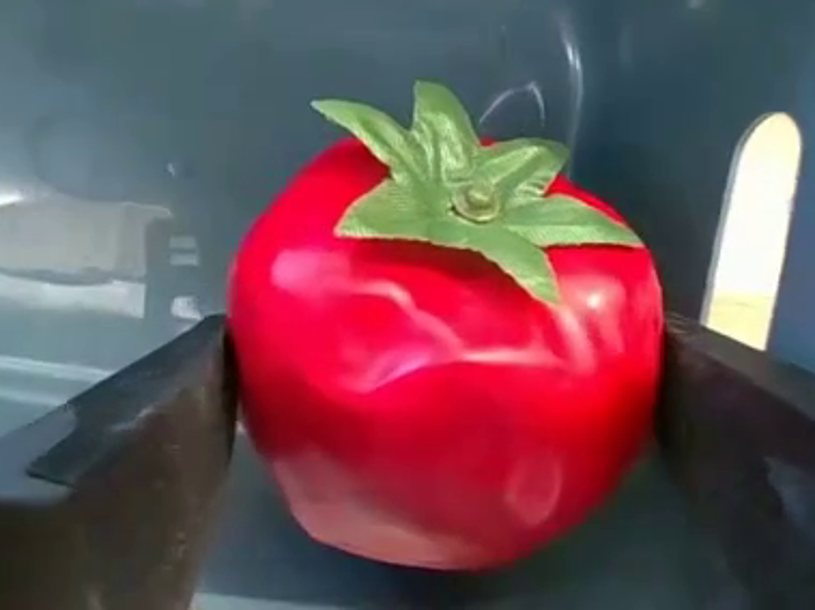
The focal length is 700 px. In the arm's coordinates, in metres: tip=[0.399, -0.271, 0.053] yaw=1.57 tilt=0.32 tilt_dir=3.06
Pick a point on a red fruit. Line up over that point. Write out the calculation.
Red fruit: at (439, 353)
Spot straight below the gripper: (455, 342)
Gap right in the image ≈ -0.005 m
Gap up in the image ≈ 0.003 m
Image right, in the arm's axes = (cos(yaw), sin(yaw)) = (cos(1.57), sin(1.57)) = (0.001, 1.000)
Image up, in the arm's axes = (-sin(yaw), cos(yaw)) = (-1.000, 0.001)
Move = gap right * image right + gap up * image up = -0.005 * (0.001, 1.000) + 0.003 * (-1.000, 0.001) = (-0.003, -0.005) m
Goal = tip + move = (0.399, -0.271) + (-0.003, -0.005) = (0.396, -0.276) m
Distance to move = sqrt((-0.003)^2 + (-0.005)^2) = 0.006 m
Lined up before the move (within 0.02 m)? 0.006 < 0.02, so yes
